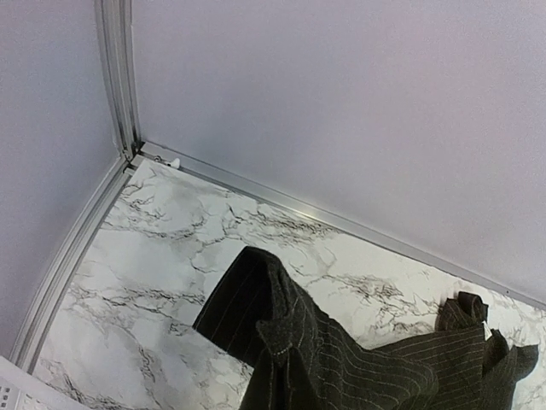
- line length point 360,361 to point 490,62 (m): 0.359
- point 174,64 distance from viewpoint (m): 0.297
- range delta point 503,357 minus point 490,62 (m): 0.144
